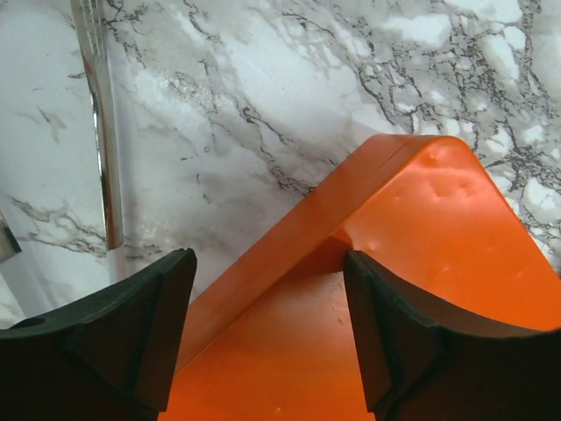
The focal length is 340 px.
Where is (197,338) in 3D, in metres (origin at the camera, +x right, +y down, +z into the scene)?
(-0.040, 0.058, 0.160)

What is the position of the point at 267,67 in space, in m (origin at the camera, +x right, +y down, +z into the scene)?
(-0.009, -0.080, 0.188)

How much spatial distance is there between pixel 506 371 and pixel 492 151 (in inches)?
8.21

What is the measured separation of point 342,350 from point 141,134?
0.15 metres

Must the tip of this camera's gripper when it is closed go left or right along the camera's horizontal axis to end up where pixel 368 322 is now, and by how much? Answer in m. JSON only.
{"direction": "right", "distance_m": 0.034}

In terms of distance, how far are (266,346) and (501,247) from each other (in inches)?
4.60

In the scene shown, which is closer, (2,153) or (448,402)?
(448,402)

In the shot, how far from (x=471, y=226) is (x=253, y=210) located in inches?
4.52

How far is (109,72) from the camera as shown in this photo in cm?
17.7

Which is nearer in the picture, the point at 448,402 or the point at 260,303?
the point at 448,402

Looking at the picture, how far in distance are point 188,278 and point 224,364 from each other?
0.04m

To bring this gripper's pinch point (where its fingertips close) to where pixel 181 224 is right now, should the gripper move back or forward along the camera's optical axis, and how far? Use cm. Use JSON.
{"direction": "forward", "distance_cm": 5.2}

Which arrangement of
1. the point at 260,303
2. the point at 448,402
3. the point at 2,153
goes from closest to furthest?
the point at 448,402 < the point at 260,303 < the point at 2,153

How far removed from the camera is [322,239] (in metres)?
0.15

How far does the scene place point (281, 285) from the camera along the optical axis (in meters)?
0.15

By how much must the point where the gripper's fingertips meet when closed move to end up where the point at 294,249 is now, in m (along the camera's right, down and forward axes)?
(0.012, -0.003, 0.009)

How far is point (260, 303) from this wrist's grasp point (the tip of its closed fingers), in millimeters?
20

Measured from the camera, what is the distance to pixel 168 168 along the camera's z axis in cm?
19.3

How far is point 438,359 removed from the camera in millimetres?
62

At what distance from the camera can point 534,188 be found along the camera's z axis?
23.0 cm

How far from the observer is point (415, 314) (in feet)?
0.26

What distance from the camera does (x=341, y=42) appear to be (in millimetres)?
190

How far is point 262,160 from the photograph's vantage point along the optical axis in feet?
0.65

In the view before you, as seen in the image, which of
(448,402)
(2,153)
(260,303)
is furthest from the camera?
(2,153)

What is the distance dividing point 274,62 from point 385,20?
0.07 meters

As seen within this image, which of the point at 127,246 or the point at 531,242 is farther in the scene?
the point at 127,246

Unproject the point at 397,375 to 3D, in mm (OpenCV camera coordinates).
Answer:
(28, 39, 84)
